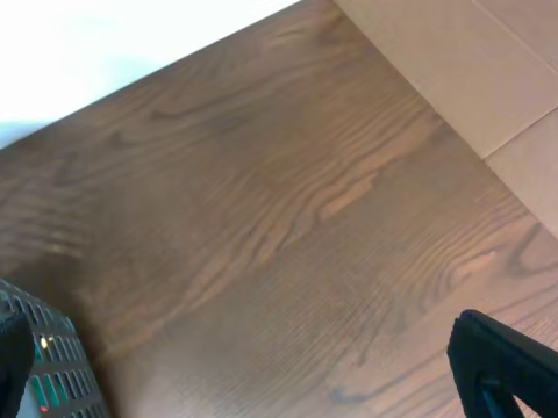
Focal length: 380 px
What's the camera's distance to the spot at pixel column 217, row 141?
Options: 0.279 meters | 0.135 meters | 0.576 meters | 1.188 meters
0.576 meters
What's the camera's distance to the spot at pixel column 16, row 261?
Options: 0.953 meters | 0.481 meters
0.481 meters
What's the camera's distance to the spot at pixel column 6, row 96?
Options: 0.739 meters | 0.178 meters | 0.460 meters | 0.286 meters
0.460 meters
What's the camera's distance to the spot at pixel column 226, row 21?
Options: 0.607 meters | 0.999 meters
0.607 meters
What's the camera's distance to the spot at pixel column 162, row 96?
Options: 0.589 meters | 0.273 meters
0.589 meters
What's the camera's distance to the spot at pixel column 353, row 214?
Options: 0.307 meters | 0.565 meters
0.565 meters
